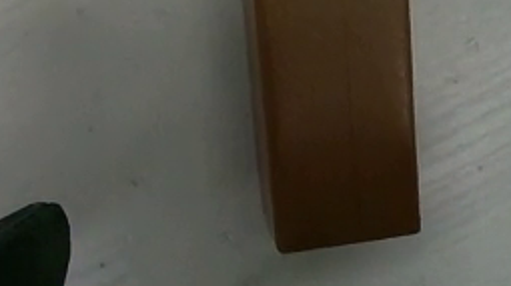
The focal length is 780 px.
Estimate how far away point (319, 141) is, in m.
0.156
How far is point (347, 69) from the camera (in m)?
0.155
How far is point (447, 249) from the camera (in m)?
0.199
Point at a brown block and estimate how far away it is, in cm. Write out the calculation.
Location: (327, 5)
Opposite edges: (254, 102), (412, 90)
Apparent span = √((412 - 254)² + (102 - 90)²) = 158 px
Real span ≈ 3.2 cm
Depth = focal length · real span / apparent span = 780 · 3.2 / 158 = 15.8 cm
